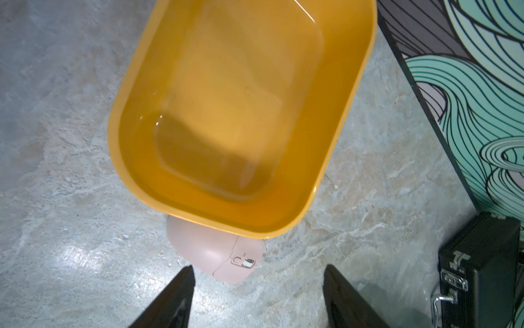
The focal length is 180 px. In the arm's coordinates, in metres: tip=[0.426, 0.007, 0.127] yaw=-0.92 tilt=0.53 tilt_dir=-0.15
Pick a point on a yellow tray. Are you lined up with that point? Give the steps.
Yellow tray: at (232, 104)
Where the gripper would land: (232, 228)
Offset right in the image ≈ 0.018 m
Offset up in the image ≈ 0.101 m
Image right, in the arm's axes = (cos(yaw), sin(yaw)) = (cos(-0.92), sin(-0.92)) = (0.606, -0.796)
Image up, in the arm's axes = (-sin(yaw), cos(yaw)) = (0.796, 0.606)
Move = offset right · image right + offset up · image up = 0.018 · (0.606, -0.796) + 0.101 · (0.796, 0.606) = (0.091, 0.047) m
Target = tip + move = (0.426, 0.007) + (0.091, 0.047) = (0.517, 0.054) m
Length of the move = √(0.091² + 0.047²) = 0.102 m
Lined up (within 0.02 m)? 0.102 ≥ 0.02, so no
